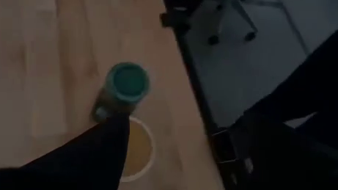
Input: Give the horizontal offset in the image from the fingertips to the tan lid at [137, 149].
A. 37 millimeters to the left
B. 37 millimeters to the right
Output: A
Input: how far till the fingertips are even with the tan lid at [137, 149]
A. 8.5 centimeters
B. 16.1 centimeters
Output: A
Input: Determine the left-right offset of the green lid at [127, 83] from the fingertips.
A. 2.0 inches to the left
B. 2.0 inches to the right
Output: A
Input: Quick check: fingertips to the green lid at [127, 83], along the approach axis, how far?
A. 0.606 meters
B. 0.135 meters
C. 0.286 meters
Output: B
